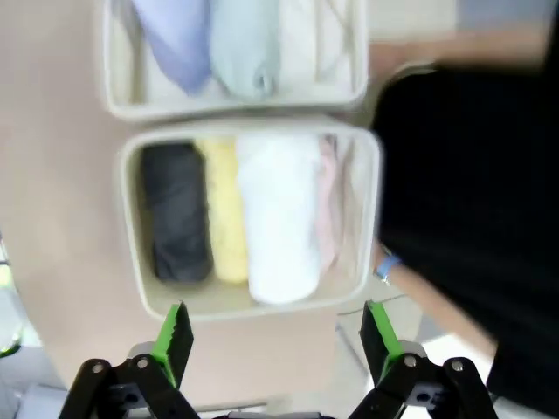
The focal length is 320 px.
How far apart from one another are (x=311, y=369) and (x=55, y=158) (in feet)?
2.04

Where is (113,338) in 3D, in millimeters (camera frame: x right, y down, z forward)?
(-301, 220, 490)

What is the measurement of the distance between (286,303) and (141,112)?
0.890ft

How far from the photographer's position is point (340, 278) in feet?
1.40

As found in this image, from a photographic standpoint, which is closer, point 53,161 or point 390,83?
point 53,161

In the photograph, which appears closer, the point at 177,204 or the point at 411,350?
the point at 411,350

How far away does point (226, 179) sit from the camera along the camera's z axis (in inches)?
14.34

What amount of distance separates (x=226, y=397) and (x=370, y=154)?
22.31 inches

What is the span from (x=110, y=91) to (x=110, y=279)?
0.32 metres

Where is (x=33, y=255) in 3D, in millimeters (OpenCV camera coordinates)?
(-407, 64, 407)

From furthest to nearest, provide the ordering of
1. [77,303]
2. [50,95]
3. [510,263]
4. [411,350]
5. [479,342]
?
1. [77,303]
2. [479,342]
3. [50,95]
4. [510,263]
5. [411,350]

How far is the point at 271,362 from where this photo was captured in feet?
1.92

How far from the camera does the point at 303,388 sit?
0.64m

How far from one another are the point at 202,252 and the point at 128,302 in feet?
0.64

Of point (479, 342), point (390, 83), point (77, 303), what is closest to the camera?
point (479, 342)

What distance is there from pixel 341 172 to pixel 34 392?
2.28 metres

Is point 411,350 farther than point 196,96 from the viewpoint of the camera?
No

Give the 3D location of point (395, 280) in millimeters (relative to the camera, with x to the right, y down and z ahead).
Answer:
(212, 117, 548)

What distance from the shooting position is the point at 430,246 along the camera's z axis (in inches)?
16.83

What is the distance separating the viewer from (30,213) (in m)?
0.39

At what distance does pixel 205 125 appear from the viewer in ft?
0.98

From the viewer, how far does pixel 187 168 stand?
0.35 m

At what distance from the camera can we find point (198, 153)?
358mm
